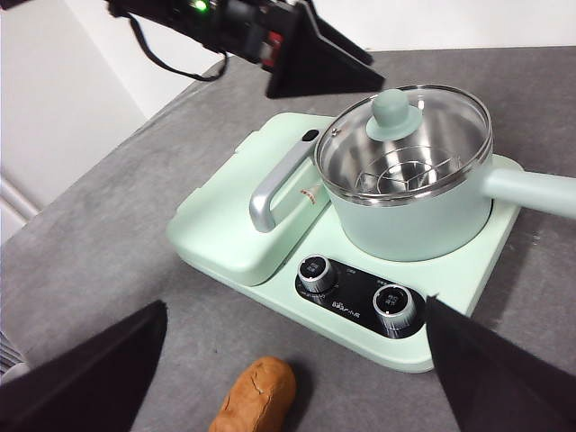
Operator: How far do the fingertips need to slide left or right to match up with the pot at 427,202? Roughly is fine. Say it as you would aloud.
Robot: right eleven centimetres
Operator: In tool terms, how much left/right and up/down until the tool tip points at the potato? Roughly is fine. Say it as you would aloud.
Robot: left three centimetres, down twenty centimetres
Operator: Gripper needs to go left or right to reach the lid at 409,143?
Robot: right
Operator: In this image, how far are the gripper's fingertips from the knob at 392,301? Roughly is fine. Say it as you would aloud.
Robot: twenty-four centimetres
